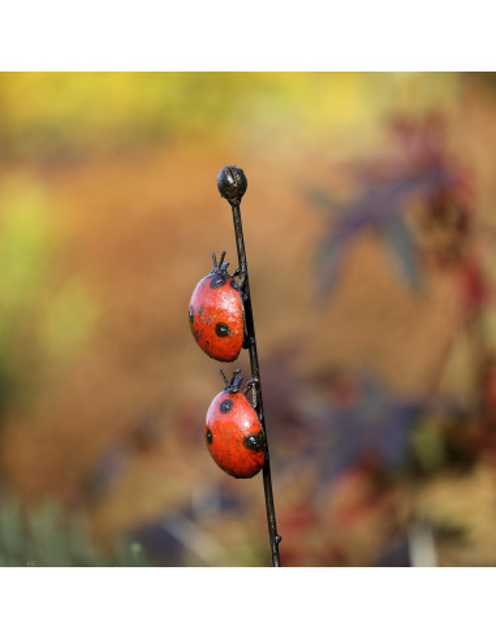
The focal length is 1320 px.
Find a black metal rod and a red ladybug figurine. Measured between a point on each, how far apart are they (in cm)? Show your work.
Black metal rod: pixel (233, 194), depth ≈ 78.3 cm
Red ladybug figurine: pixel (234, 431), depth ≈ 78.8 cm
Gap across the image ≈ 14.1 cm
Depth gap = 78.8 - 78.3 = 0.5 cm
Straight-line distance = √(gap across the image² + depth gap²) = √(14.1² + 0.5²) = 14.1 cm
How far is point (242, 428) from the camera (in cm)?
78.7
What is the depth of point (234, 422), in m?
0.79
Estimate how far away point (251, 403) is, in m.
0.80
